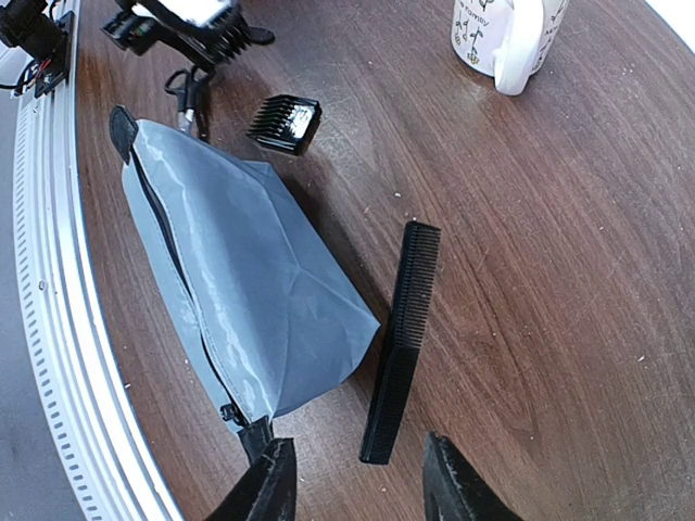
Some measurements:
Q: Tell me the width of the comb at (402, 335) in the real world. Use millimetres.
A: That'd be about 24 mm.
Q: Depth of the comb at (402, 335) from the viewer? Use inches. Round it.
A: 10 in from the camera.
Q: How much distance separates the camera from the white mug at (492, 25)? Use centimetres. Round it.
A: I'd say 22 cm.
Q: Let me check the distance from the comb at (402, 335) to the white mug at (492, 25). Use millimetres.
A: The distance is about 233 mm.
